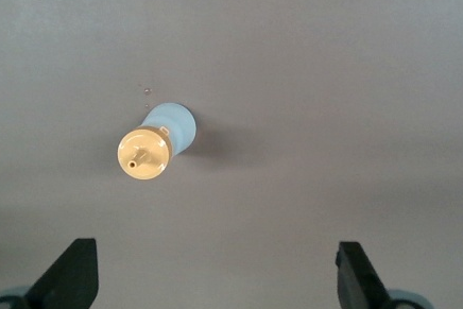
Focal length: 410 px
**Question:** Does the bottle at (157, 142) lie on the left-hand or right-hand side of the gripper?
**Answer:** Left.

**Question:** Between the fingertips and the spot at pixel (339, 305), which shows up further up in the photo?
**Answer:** The fingertips.

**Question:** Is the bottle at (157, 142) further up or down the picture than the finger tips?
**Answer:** Up.

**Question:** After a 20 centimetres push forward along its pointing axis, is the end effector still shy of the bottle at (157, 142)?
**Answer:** Yes.

